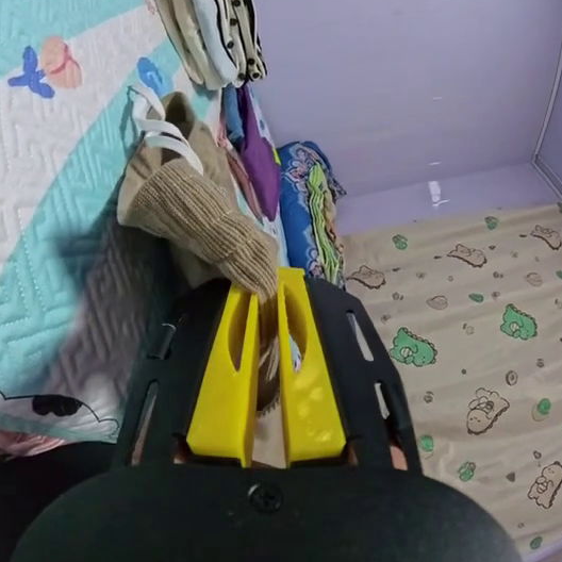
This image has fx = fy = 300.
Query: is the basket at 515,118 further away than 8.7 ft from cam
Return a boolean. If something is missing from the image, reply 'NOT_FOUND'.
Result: NOT_FOUND
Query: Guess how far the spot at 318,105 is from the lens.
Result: Around 5.4 ft.
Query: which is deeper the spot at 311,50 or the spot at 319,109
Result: The spot at 319,109.
